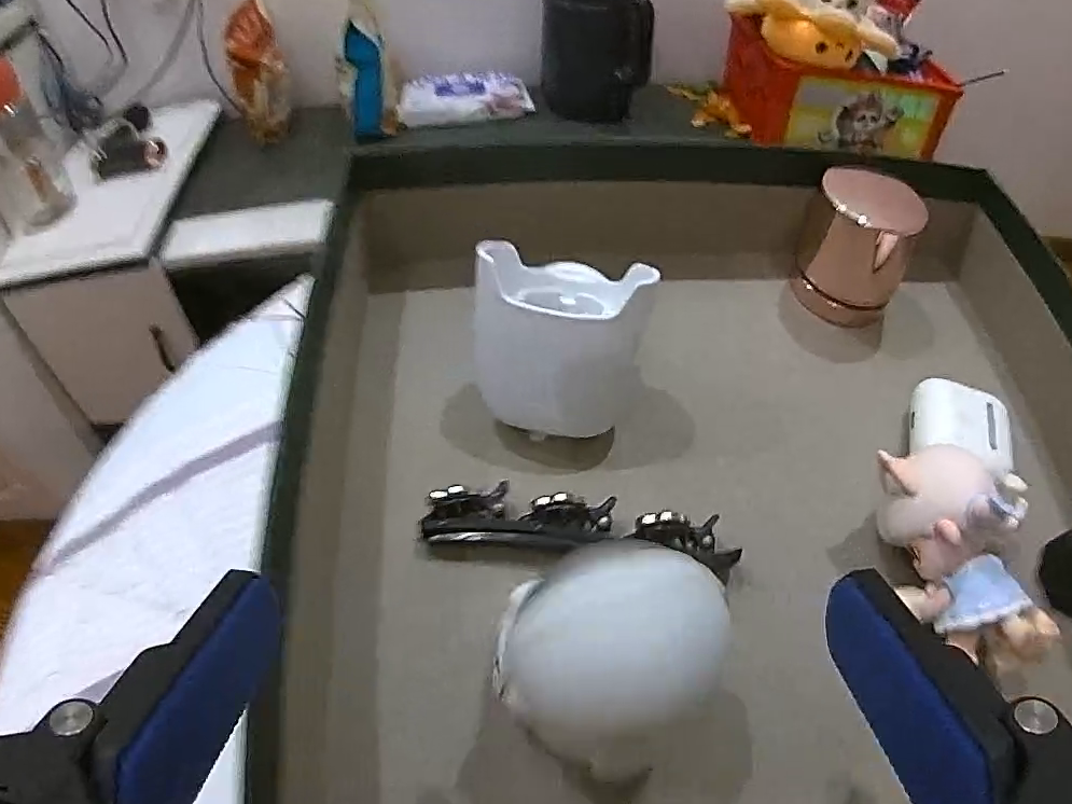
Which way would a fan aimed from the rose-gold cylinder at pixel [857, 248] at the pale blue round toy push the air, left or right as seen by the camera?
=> left
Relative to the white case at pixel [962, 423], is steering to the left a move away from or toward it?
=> away from
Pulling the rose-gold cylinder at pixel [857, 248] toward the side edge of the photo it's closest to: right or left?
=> right
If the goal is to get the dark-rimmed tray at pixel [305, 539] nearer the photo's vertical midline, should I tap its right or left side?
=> left
